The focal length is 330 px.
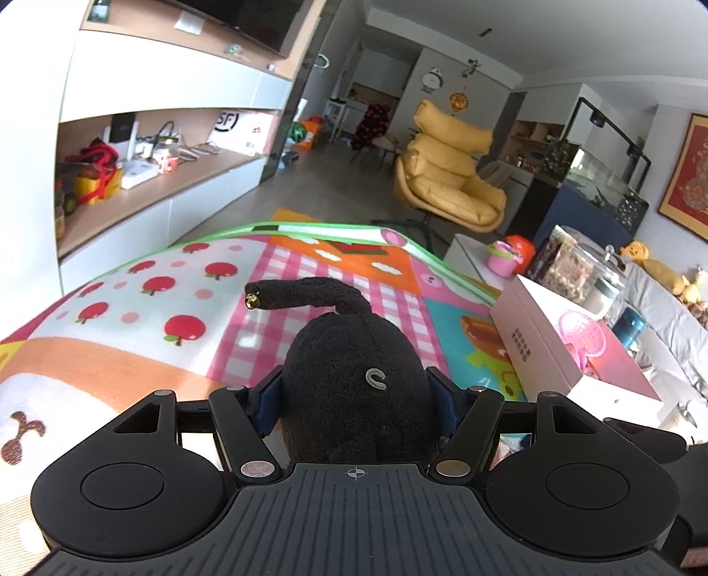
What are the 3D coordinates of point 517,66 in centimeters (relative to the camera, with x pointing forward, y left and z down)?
(379.9, -249.5, -349.8)

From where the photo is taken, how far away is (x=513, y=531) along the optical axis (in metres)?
0.040

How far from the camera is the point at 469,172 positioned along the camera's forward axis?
224.2cm

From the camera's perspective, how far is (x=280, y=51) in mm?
1512

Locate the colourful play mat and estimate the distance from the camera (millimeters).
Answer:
[146, 310], 211 millimeters

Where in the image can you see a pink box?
[570, 350]

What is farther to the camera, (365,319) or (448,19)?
(448,19)

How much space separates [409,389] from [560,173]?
8.281 ft

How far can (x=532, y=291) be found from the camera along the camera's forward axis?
0.395 m

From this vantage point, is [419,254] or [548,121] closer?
[419,254]

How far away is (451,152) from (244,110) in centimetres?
146.9

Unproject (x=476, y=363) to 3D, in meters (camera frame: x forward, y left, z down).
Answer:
(0.312, -0.121, 0.072)

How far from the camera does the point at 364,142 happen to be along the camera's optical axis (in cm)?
375.3

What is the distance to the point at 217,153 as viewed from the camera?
1.534 metres

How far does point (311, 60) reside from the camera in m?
1.907

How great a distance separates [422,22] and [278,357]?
5.639 meters

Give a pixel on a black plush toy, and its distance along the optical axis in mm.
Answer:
(354, 381), 104 mm

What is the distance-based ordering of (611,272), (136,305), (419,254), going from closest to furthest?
1. (136,305)
2. (419,254)
3. (611,272)

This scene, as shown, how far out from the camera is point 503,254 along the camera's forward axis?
3.263 ft

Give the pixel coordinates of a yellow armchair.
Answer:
(451,186)

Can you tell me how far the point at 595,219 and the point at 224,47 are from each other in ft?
8.564
